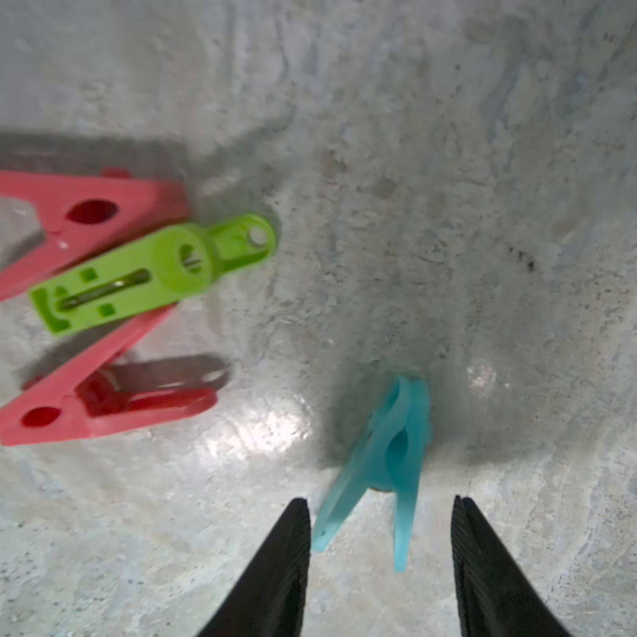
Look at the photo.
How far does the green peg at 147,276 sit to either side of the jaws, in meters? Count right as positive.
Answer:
-0.046
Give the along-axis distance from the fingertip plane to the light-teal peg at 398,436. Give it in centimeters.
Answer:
1.0
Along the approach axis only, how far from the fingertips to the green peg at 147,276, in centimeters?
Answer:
0.6
